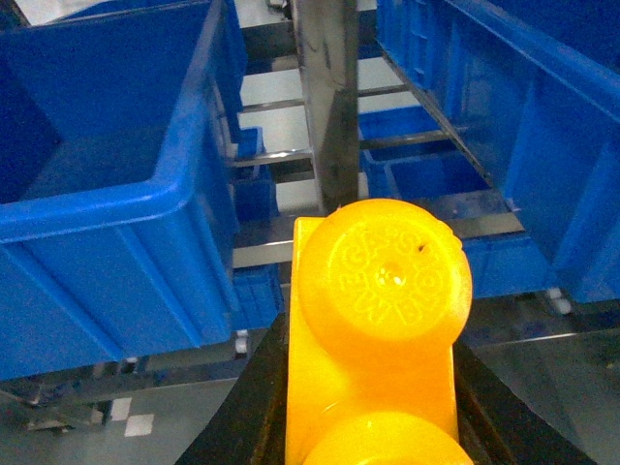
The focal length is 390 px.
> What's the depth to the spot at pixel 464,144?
The depth is 49.7cm.
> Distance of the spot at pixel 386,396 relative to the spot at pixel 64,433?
My estimate is 124.8cm.
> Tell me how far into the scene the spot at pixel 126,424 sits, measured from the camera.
About 100.0cm from the camera.
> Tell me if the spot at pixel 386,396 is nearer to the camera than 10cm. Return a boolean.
true
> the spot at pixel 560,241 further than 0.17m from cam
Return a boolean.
true
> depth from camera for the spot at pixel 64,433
101.0cm, roughly.
